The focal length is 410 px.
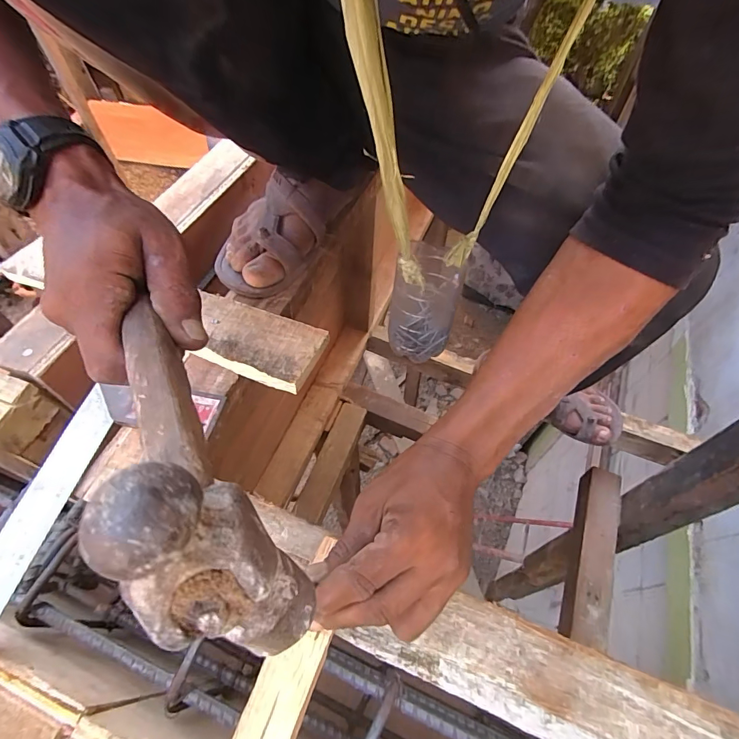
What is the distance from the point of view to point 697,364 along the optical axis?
1.238 m

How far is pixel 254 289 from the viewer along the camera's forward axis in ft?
1.399

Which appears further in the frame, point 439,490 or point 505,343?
point 505,343

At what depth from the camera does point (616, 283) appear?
0.866 feet

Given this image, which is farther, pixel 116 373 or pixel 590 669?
pixel 590 669

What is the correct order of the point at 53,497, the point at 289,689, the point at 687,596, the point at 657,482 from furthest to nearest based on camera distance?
1. the point at 687,596
2. the point at 657,482
3. the point at 53,497
4. the point at 289,689

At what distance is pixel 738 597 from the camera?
831 mm

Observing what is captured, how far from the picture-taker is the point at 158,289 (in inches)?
8.46

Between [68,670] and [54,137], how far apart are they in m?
0.357

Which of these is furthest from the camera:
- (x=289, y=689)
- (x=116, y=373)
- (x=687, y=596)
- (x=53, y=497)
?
(x=687, y=596)

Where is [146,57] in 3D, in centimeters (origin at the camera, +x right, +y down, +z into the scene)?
(-12.4, -17.4, 22.9)

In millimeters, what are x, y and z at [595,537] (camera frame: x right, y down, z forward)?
(372, 276, 676)

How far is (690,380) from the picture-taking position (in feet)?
4.091

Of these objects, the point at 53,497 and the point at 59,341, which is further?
the point at 59,341

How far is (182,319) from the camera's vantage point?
8.47 inches

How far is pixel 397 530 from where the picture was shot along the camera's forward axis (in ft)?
0.778

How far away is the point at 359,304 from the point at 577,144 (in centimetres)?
52.8

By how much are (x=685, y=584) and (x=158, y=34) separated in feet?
4.385

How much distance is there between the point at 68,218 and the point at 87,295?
0.058 meters

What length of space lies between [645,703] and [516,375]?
213 mm

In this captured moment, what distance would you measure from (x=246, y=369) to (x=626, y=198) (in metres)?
0.315

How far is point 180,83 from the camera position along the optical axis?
24.7 centimetres

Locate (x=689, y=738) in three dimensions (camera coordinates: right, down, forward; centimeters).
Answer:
(18.9, 21.9, 24.3)
